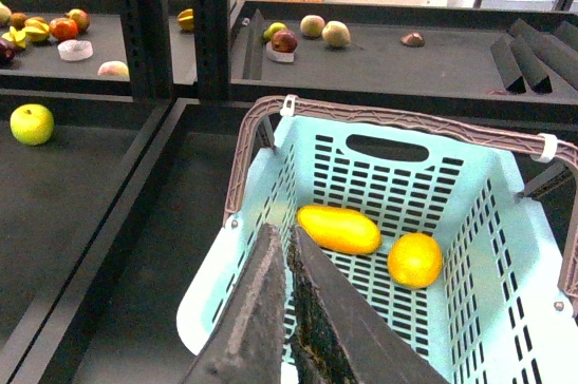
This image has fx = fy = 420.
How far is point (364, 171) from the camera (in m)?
0.597
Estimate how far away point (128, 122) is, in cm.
90.9
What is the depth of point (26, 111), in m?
0.851
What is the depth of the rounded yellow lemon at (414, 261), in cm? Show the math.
Actual size: about 7.3 cm
Endpoints: (406, 286), (424, 234)
Size in the image = sqrt((424 - 406)^2 + (286 - 234)^2) = 55 px
Distance = focal length * actual size / size in the image = 420 * 7.3 / 55 = 55.7 cm
